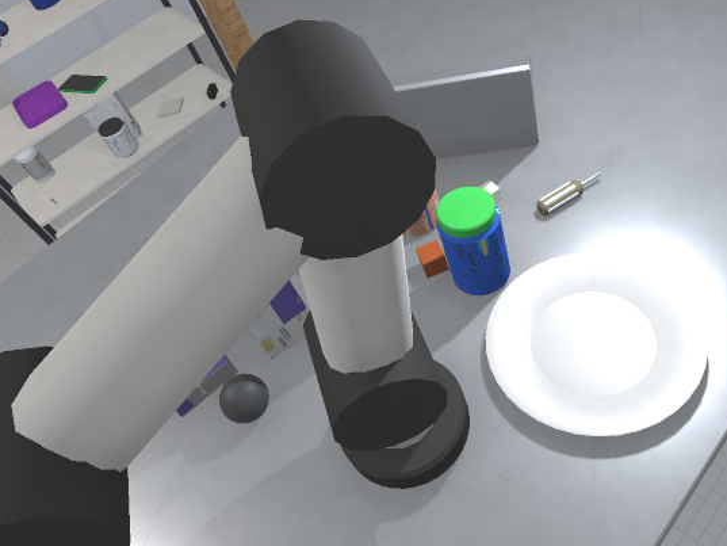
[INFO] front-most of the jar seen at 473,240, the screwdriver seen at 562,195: jar
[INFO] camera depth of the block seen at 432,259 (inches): 32
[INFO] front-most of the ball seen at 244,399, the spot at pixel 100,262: ball seen at 244,399
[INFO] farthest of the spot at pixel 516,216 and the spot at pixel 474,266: spot at pixel 516,216
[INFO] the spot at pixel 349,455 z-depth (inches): 27
